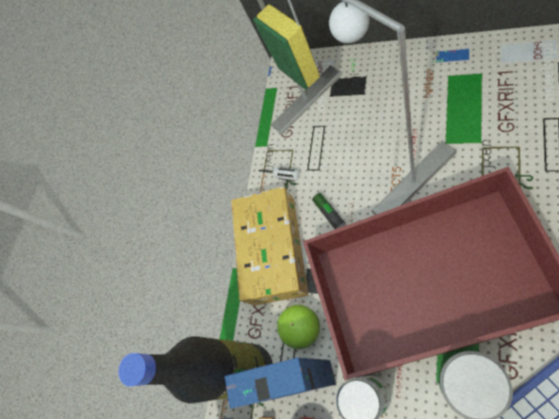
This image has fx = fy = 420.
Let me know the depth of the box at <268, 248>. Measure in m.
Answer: I'd say 0.660 metres.
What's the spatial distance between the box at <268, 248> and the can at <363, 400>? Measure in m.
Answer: That's roughly 0.266 metres.
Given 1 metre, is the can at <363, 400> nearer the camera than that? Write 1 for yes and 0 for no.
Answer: 1
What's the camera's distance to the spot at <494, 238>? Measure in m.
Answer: Looks like 0.614 metres.
